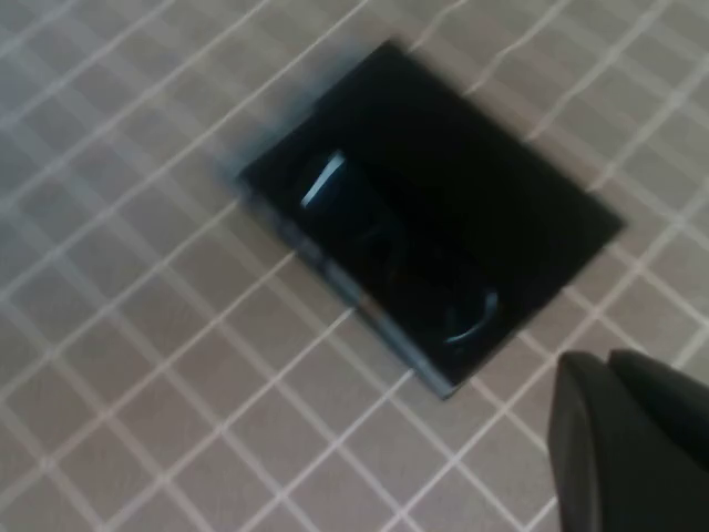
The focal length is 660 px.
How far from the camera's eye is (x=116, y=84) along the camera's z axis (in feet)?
1.381

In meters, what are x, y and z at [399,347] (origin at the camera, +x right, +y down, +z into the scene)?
(0.030, 0.041, 0.368)

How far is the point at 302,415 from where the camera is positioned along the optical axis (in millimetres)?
358

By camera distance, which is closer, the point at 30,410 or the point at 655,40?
the point at 30,410

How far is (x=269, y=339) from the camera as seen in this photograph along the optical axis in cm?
37.0

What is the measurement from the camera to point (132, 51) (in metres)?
0.429

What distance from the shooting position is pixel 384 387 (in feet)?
1.193

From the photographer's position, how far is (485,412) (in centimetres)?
35.9

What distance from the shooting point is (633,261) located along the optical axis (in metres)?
0.389

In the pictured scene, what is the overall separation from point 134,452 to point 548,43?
35.8 cm

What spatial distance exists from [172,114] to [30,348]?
161 millimetres

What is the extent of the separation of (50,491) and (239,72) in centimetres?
26.6

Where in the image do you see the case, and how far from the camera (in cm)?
(432,212), 35.9 cm

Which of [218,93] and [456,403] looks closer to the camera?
[456,403]

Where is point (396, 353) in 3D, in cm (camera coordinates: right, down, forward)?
(2.8, 4.4, 36.9)

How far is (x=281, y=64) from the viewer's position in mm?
427

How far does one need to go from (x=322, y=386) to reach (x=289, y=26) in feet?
0.774
